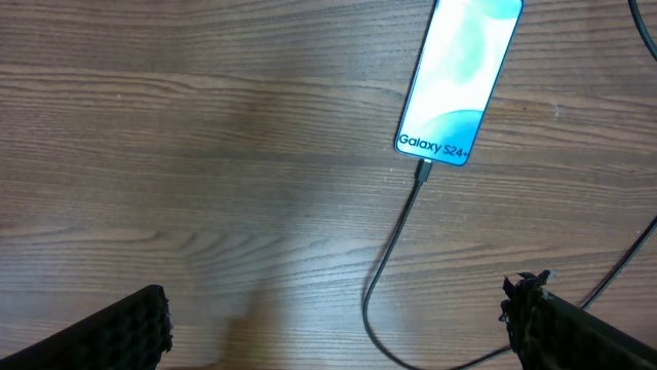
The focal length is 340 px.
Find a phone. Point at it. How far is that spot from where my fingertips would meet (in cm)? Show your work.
Where the fingertips would meet: pixel (326, 303), depth ≈ 9.5 cm
Phone: pixel (473, 25), depth ≈ 29.4 cm
Forward = object depth - fingertip depth = 29.4 - 9.5 = 19.9 cm
Right of the fingertips ≈ 12.9 cm
Down from the fingertips ≈ -17.6 cm
Distance = √(forward² + right² + down²) = √(19.9² + 12.9² + (-17.6)²) = 29.5 cm
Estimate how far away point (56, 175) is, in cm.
33.7
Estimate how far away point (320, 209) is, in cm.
35.2
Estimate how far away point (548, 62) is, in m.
0.31
